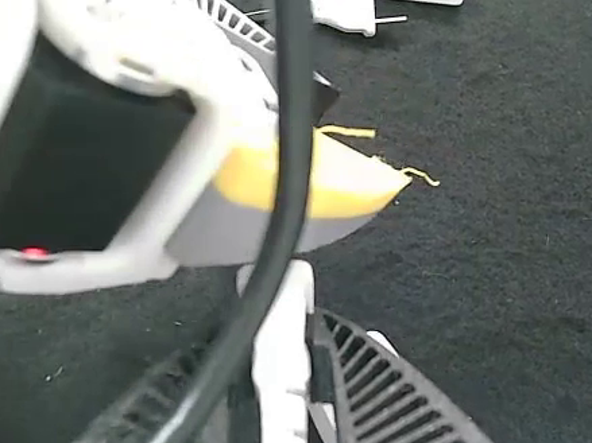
**Say the depth of the point at (x=139, y=224).
Options: 2.1 inches | 4.2 inches**
4.2 inches

**Tell which is farther away: the point at (x=506, y=432) or the point at (x=414, y=414).
Options: the point at (x=506, y=432) | the point at (x=414, y=414)**
the point at (x=506, y=432)

**2 inches: is the point at (x=223, y=403) farther than that from the camera?
Options: Yes | No**
Yes

**The point at (x=11, y=353) and the point at (x=58, y=128): which one is nearer to the camera?
Options: the point at (x=58, y=128) | the point at (x=11, y=353)**
the point at (x=58, y=128)

**Estimate, in the real 3D scene, the distance from the point at (x=506, y=432) to the point at (x=46, y=198).
Options: 23.0 inches | 6.1 inches | 11.9 inches**
6.1 inches

**Could you tell me how far apart the point at (x=58, y=128) and the point at (x=11, y=353) really are?
Options: 7.4 inches | 4.8 inches | 2.1 inches | 3.1 inches**
4.8 inches

**For this image, determine the depth of the point at (x=46, y=198).
Options: 3.7 inches | 5.8 inches**
3.7 inches

